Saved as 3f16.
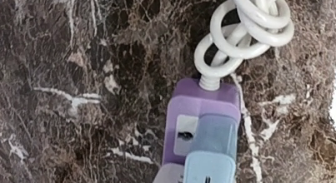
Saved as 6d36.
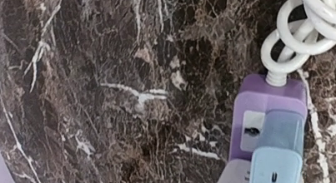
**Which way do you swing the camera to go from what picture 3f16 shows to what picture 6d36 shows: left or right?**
left

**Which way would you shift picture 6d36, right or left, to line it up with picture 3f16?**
left

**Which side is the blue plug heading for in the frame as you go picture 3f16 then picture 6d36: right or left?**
right

